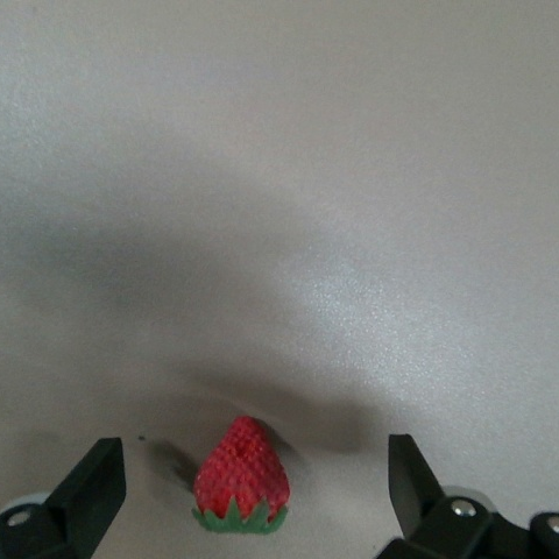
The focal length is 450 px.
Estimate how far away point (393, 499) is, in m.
0.144
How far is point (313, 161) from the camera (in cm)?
16.3
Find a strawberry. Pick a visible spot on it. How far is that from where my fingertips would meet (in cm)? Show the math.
Where the fingertips would meet: pixel (257, 445), depth ≈ 16.4 cm
Strawberry: pixel (241, 486), depth ≈ 14.0 cm
Forward = object depth - fingertip depth = 14.0 - 16.4 = -2.4 cm
Right of the fingertips ≈ -0.3 cm
Down from the fingertips ≈ 0.4 cm
Total distance = √(forward² + right² + down²) = √((-2.4)² + (-0.3)² + 0.4²) = 2.5 cm
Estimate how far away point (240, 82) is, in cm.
16.2
